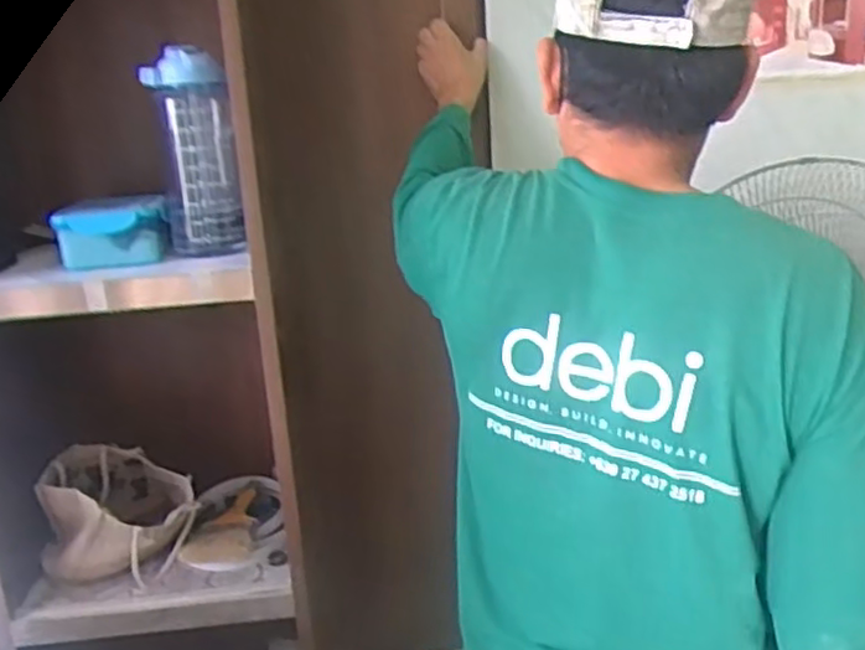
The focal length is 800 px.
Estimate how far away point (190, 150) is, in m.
1.101
